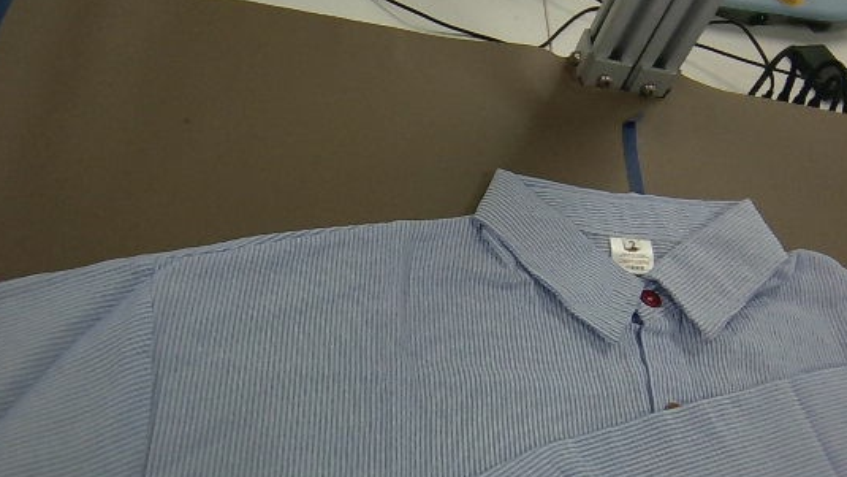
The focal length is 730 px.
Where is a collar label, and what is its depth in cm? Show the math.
Pixel: (629, 252)
Opposite edges: (611, 255), (653, 255)
Size in pixels = 653 − 611 = 42 px
Physical size ≈ 2.6 cm
Depth = focal length × physical size ÷ size in pixels = 730 × 2.6 ÷ 42 = 45.2 cm
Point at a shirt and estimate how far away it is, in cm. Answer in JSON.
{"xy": [141, 435], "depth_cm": 31.6}
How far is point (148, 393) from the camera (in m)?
0.33
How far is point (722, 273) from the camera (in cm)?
43.0
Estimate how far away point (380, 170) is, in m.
0.43
